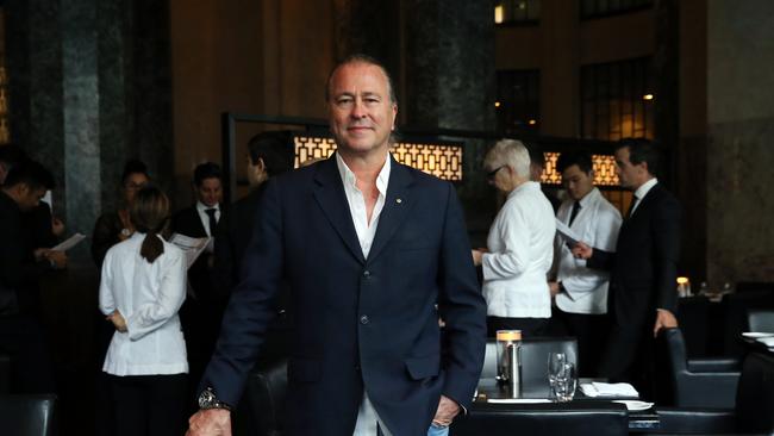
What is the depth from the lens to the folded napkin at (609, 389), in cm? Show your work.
Edges: (580, 390), (638, 392)
Physical size across the line of sight ≈ 21.7 cm
Apparent size = √((638 - 580)² + (392 - 390)²) = 58 px
Focal length ≈ 1040 px
Distance from the camera = focal length × physical size / apparent size = 1040 × 21.7 / 58 = 389.1 cm
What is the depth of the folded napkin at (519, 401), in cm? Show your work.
Edges: (486, 401), (552, 400)
Physical size across the line of sight ≈ 22.6 cm
Apparent size = √((552 - 486)² + (401 - 400)²) = 66 px
Distance from the camera = focal length × physical size / apparent size = 1040 × 22.6 / 66 = 356.1 cm
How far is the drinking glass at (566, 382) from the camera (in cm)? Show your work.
Edges: (564, 362), (564, 401)
Physical size across the line of sight ≈ 13.7 cm
Apparent size = 401 - 362 = 39 px
Distance from the camera = focal length × physical size / apparent size = 1040 × 13.7 / 39 = 365.3 cm
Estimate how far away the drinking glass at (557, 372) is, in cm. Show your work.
Edges: (552, 352), (552, 387)
Physical size across the line of sight ≈ 12.1 cm
Apparent size = 387 - 352 = 35 px
Distance from the camera = focal length × physical size / apparent size = 1040 × 12.1 / 35 = 359.5 cm
